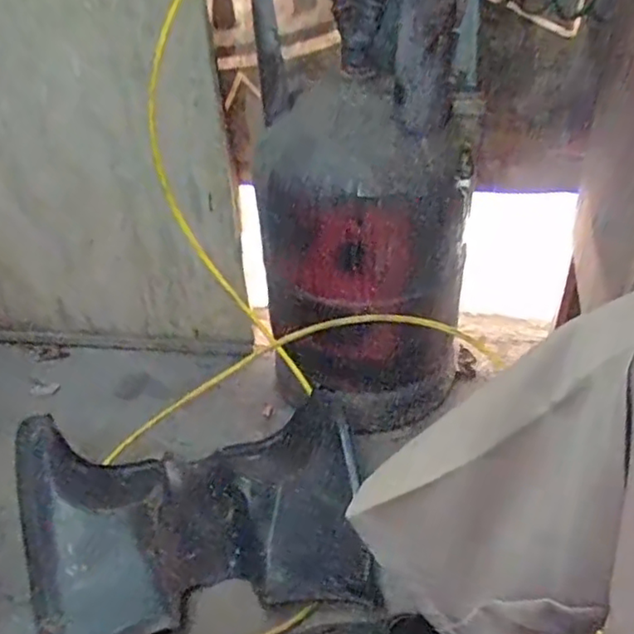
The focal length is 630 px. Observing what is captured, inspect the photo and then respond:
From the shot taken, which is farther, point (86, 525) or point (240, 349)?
point (240, 349)

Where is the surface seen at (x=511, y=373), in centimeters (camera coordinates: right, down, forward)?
(14.0, 4.1, 44.8)

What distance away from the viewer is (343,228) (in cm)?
75.8

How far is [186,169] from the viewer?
0.95m

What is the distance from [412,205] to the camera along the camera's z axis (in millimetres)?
744

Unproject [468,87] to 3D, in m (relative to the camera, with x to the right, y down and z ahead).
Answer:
(0.162, -0.243, 0.685)

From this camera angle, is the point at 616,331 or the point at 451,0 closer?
the point at 616,331

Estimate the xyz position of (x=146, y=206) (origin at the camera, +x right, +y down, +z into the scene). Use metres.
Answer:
(-0.271, -0.174, 1.019)

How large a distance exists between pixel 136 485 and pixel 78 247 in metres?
0.47

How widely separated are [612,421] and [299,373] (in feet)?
1.97

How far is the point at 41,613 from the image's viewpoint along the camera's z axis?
68.7cm

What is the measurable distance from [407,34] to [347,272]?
27.7cm

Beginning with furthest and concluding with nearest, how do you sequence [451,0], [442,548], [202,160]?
1. [202,160]
2. [451,0]
3. [442,548]

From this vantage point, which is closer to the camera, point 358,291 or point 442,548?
point 442,548

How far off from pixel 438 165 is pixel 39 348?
2.811 feet

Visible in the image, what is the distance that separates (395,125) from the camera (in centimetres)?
73.3

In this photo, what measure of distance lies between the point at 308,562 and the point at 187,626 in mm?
159

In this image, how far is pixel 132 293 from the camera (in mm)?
1119

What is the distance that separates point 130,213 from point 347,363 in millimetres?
435

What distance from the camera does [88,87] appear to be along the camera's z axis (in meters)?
0.92

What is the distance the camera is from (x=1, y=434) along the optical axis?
1060 mm

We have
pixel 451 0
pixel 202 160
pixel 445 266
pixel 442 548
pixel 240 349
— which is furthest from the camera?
pixel 240 349

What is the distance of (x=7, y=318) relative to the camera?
1207 millimetres
